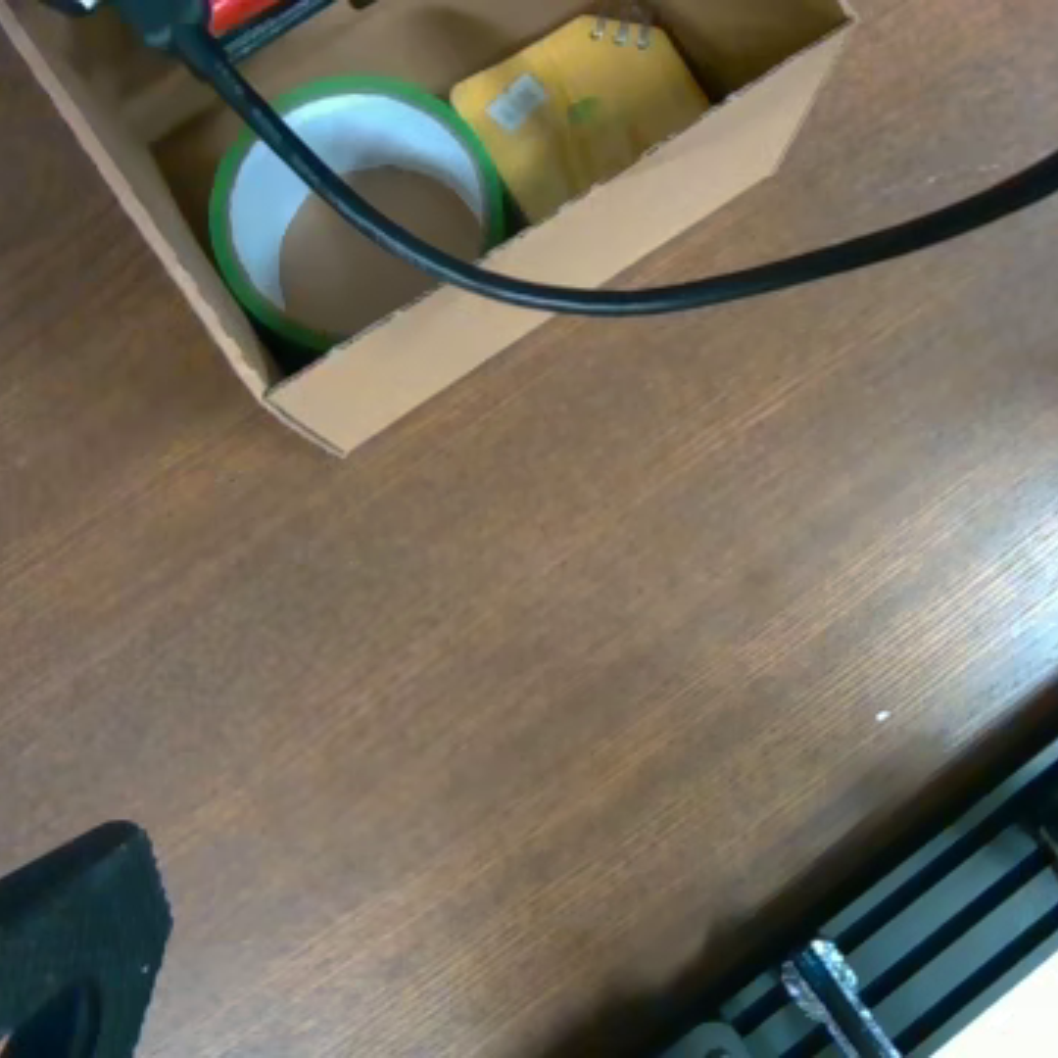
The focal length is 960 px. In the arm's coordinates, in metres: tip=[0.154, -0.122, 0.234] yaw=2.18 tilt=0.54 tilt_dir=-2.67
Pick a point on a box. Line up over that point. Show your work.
Box: pixel (151, 121)
Spot straight below the gripper: (579, 675)
Offset right in the image ≈ -0.152 m
Offset up in the image ≈ 0.191 m
Image right, in the arm's axes = (cos(yaw), sin(yaw)) = (cos(2.18), sin(2.18)) = (-0.572, 0.820)
Image up, in the arm's axes = (-sin(yaw), cos(yaw)) = (-0.820, -0.572)
Move = offset right · image right + offset up · image up = -0.152 · (-0.572, 0.820) + 0.191 · (-0.820, -0.572) = (-0.070, -0.234) m
Target = tip + move = (0.154, -0.122) + (-0.070, -0.234) = (0.084, -0.356) m
Distance to move = √((-0.070)² + (-0.234)²) = 0.244 m
Lined up already (within 0.02 m)? 0.244 ≥ 0.02, so no
